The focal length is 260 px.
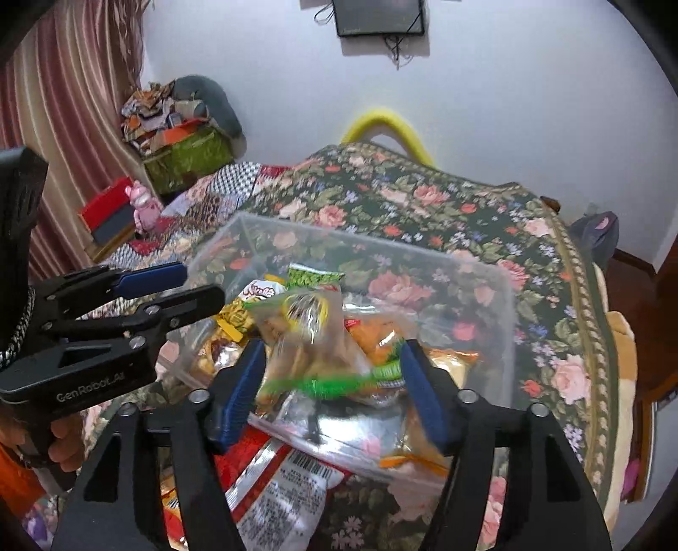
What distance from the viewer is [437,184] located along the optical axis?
466mm

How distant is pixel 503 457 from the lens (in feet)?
0.45

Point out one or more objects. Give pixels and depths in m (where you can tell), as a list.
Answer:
- barcode [309,464]: 0.138 m
- bedspread [424,199]: 0.435 m
- clear plastic bin [487,271]

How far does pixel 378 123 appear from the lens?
1125 mm

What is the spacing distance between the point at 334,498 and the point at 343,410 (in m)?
0.07

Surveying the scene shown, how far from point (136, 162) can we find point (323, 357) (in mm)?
1821

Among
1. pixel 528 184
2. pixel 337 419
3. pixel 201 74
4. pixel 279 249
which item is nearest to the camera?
pixel 337 419

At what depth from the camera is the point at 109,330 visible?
82 millimetres

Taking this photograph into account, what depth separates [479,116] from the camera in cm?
89.3

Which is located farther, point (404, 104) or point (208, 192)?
point (404, 104)

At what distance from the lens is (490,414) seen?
0.06m

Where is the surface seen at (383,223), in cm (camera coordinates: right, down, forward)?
(7.2, -8.0, 34.8)

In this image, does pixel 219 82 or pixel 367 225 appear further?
pixel 219 82

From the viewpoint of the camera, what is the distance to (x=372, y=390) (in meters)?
0.16

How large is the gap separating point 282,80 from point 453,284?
1444 mm

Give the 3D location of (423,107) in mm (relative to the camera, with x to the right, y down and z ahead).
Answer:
(437, -822, 979)

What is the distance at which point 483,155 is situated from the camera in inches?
40.35

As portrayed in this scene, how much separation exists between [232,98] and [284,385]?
5.542ft
